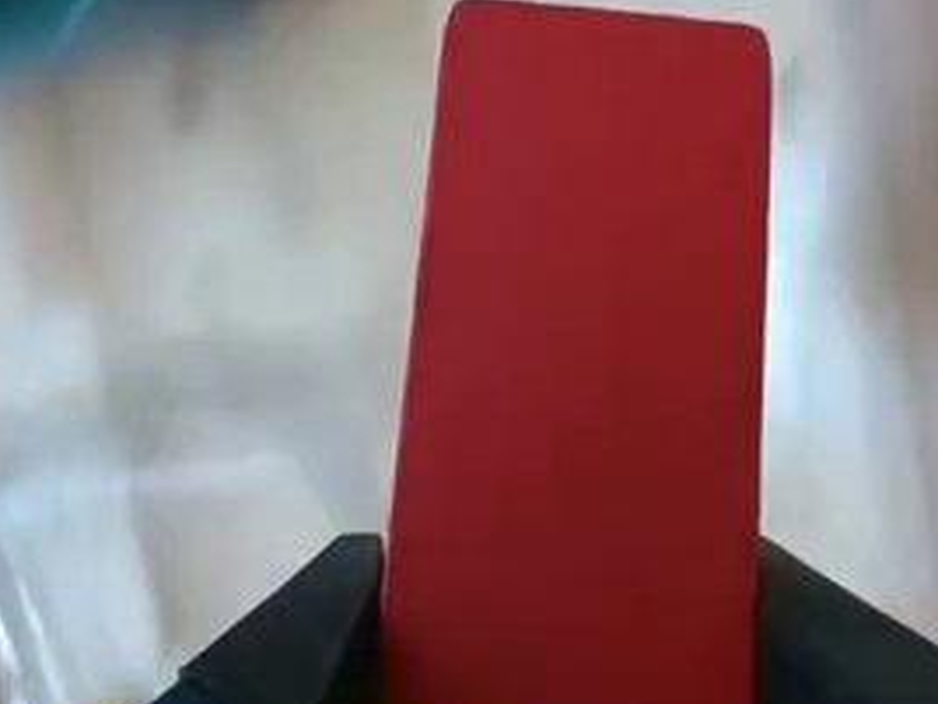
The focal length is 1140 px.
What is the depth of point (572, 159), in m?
0.092
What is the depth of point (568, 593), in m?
0.086
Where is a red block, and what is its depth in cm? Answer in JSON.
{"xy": [579, 464], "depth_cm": 8.8}
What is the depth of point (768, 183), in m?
0.092
